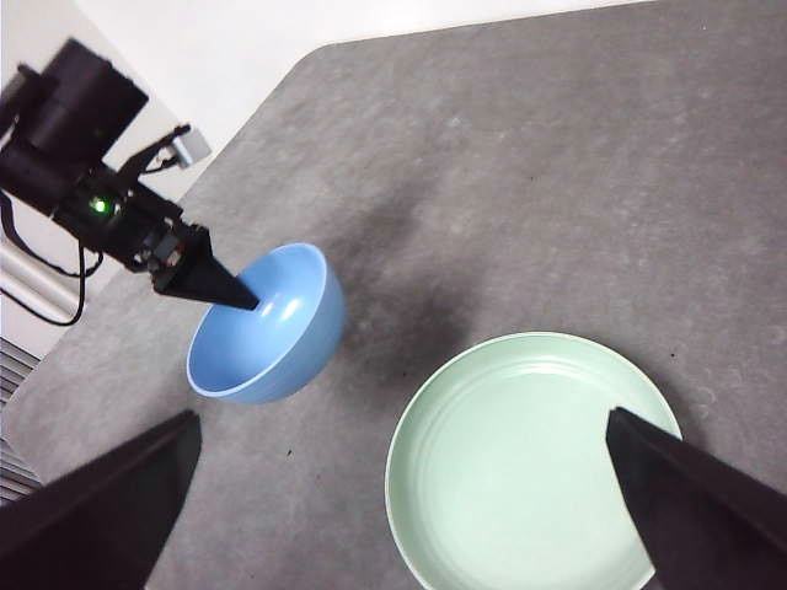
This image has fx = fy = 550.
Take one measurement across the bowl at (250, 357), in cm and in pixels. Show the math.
Actual size ~ 12.1 cm
Edge pixels: (214, 397), (329, 265)
Size in pixels = sqrt((329 - 214)**2 + (397 - 265)**2) = 175 px
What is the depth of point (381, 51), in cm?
85.9
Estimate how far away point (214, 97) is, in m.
1.275
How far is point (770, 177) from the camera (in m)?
0.435
